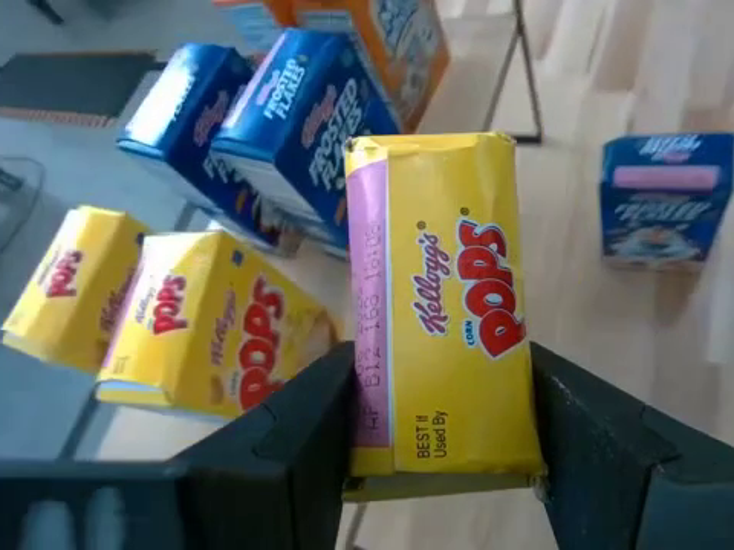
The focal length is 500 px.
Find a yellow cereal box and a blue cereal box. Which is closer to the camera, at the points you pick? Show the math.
Yellow cereal box: at (60, 321), depth ≈ 21.6 cm
Blue cereal box: at (667, 173), depth ≈ 29.1 cm
Compare the depths: 21.6 < 29.1
Answer: yellow cereal box
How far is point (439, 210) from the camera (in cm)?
9.2
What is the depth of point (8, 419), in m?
1.86
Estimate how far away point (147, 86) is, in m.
2.42
